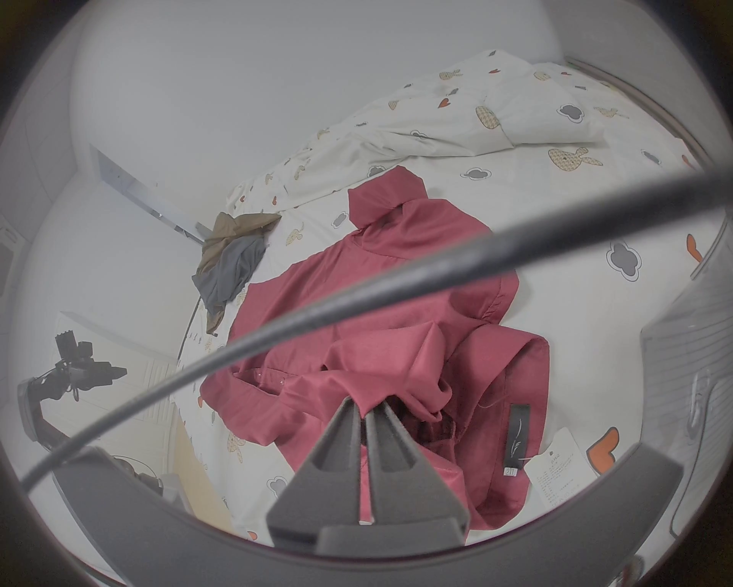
Measure the straight-line distance from the point at (480, 326) to the point at (221, 182). Use centimetres. Number only.
Answer:
179.0
Going by depth from the camera, is the point at (267, 202) the nearer one relative to the point at (245, 315)?
Answer:
no
whats closer to the camera the point at (465, 164) or the point at (299, 260)
Answer:
point at (465, 164)
I'm trying to figure out if the point at (480, 326) or the point at (221, 182) is closer to the camera. Which?
Answer:
point at (480, 326)
In the actual world, the point at (267, 202) is how far from the point at (299, 260)? Use centimetres. Number only.
Answer:
62.1
